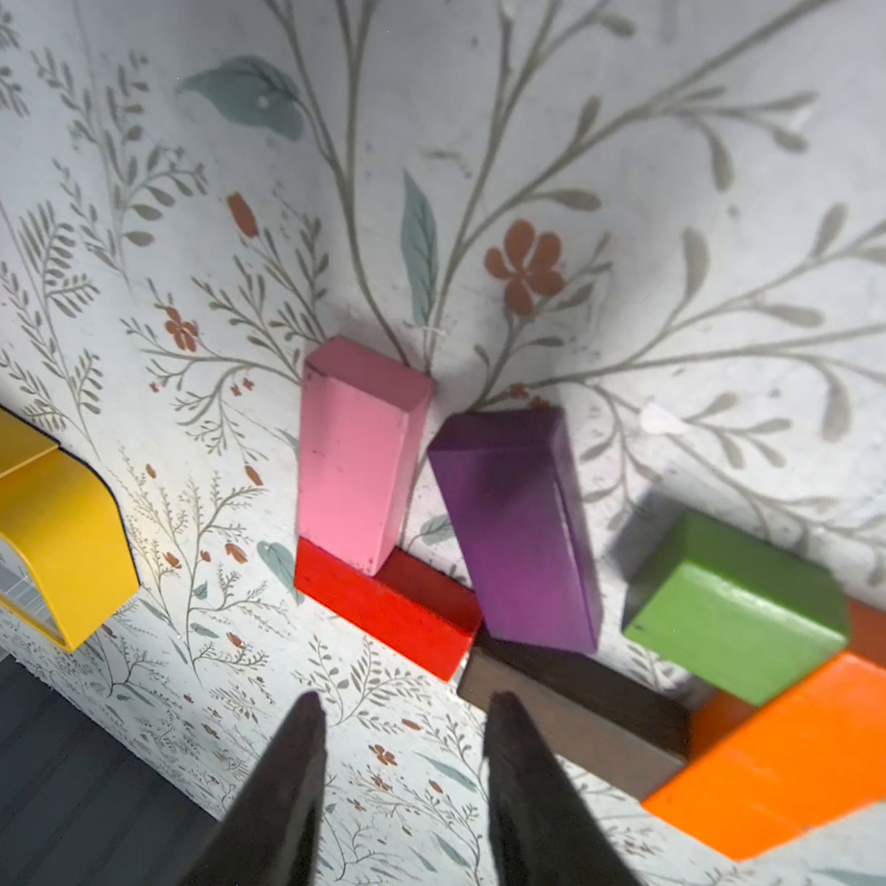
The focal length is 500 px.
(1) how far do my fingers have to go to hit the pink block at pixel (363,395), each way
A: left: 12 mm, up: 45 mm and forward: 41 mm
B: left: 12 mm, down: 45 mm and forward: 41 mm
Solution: A
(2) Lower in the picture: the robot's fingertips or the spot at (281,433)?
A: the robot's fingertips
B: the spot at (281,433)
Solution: A
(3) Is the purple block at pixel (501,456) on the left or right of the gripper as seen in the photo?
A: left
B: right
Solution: B
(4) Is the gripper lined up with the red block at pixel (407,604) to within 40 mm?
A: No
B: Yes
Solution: B
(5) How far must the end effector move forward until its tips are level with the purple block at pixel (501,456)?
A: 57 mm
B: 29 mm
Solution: B
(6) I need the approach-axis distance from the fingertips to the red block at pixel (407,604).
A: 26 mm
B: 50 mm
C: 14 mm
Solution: B
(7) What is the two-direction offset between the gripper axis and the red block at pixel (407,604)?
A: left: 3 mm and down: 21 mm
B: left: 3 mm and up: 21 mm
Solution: A
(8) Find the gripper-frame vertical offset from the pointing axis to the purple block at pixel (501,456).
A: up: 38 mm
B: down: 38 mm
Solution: A
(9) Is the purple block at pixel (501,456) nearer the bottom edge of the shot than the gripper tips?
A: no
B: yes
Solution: A
